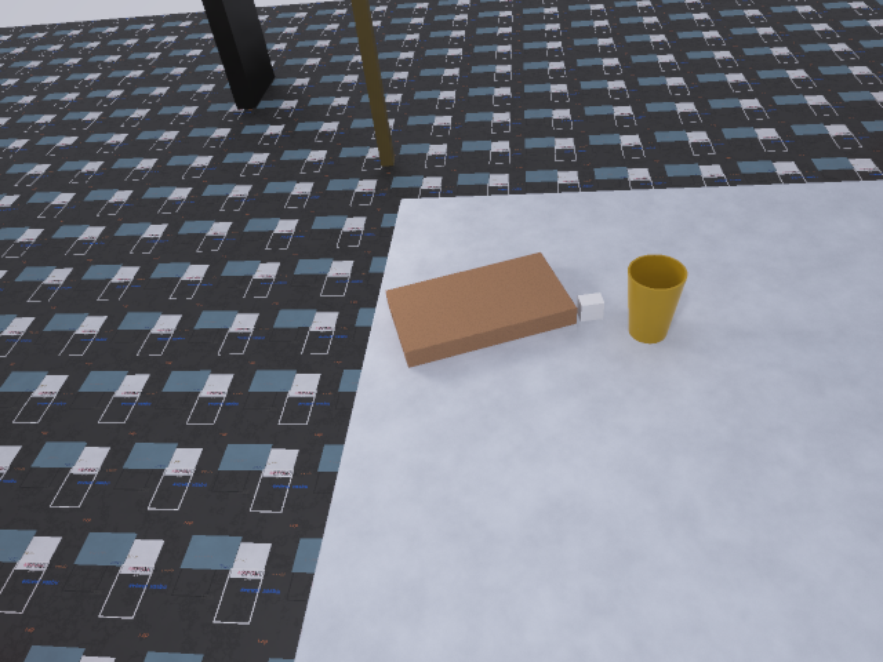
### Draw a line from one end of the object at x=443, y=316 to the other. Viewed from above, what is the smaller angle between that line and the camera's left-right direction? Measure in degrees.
15

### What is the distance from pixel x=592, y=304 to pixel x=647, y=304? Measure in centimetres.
10

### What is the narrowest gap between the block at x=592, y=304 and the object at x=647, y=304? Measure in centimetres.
4

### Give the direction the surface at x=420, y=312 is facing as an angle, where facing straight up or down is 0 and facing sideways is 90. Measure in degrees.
0

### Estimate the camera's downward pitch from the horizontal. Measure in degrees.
44

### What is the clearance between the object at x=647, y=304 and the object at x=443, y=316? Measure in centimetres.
7

